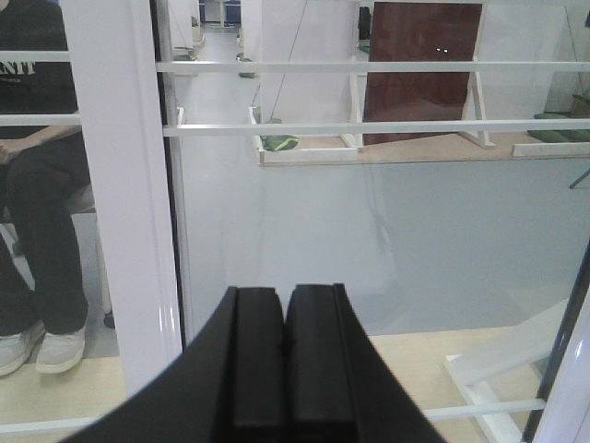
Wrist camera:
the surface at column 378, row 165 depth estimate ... 52 centimetres
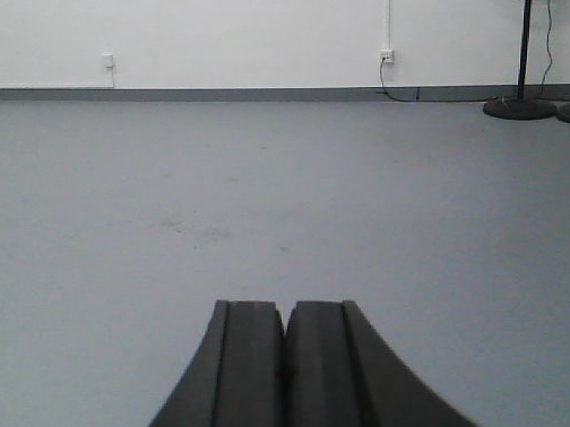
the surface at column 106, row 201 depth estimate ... 248 centimetres
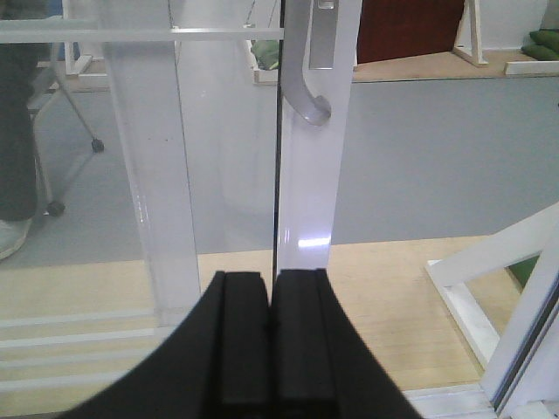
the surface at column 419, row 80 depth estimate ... 282 centimetres
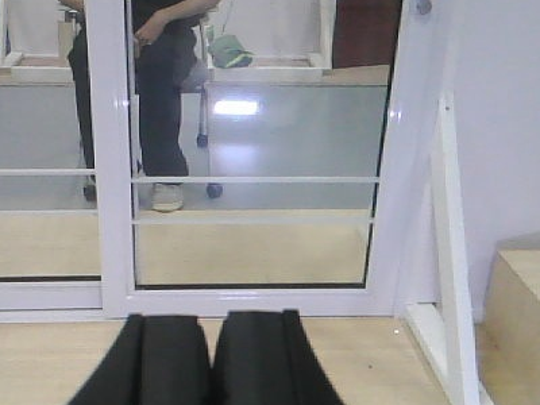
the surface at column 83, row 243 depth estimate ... 156 centimetres
